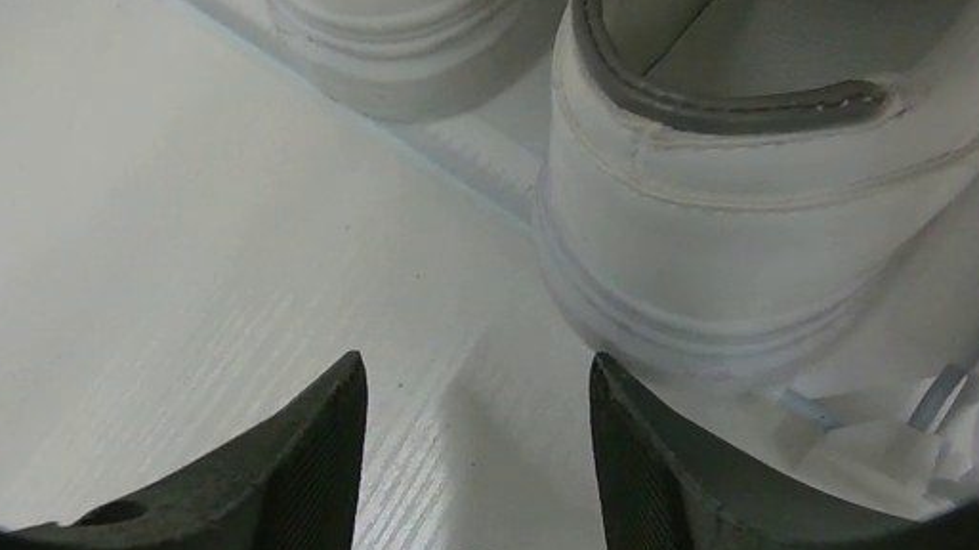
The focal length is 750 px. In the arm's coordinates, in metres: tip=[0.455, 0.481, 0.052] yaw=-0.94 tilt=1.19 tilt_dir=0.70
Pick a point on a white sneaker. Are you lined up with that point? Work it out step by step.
White sneaker: at (829, 4)
Where the gripper would land, going straight down: (502, 398)
Offset right in the picture: about 0.078 m
Offset up in the picture: about 0.076 m
Picture right, in the arm's axes = (cos(yaw), sin(yaw)) = (cos(-0.94), sin(-0.94)) = (0.590, -0.808)
Picture up, in the arm's axes = (-sin(yaw), cos(yaw)) = (0.808, 0.590)
Move = offset right * picture right + offset up * picture up = 0.078 * (0.590, -0.808) + 0.076 * (0.808, 0.590) = (0.107, -0.018) m
New position = tip + move = (0.455, 0.481) + (0.107, -0.018) = (0.562, 0.463) m
Distance to move = sqrt(0.107^2 + (-0.018)^2) = 0.109 m
Lined up (within 0.02 m)? 0.109 >= 0.02, so no
